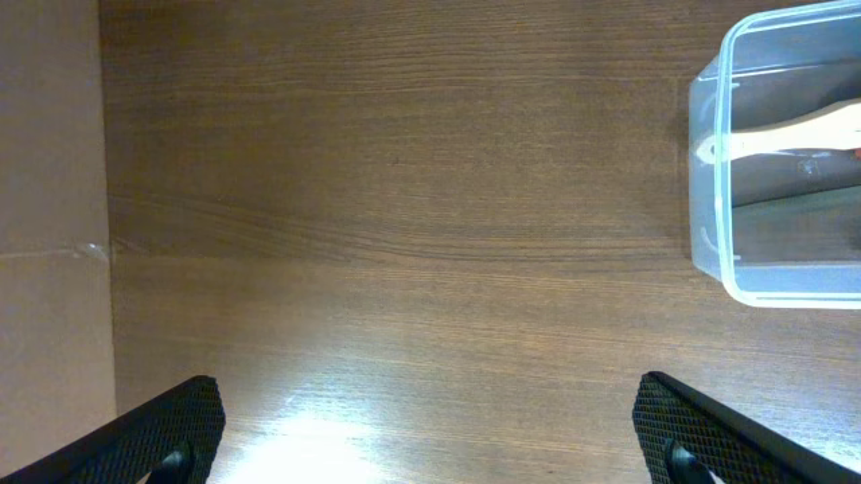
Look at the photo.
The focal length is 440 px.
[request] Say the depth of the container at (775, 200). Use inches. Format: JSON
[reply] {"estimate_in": 14.1}
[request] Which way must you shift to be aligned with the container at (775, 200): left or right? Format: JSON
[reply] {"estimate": "right"}
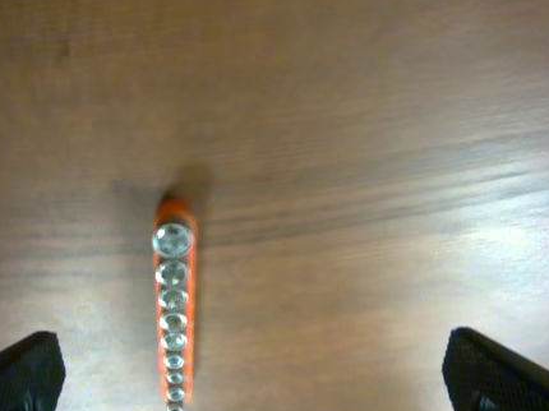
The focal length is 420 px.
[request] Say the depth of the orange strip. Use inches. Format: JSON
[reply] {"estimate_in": 7.1}
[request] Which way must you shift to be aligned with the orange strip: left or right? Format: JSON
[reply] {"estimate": "left"}
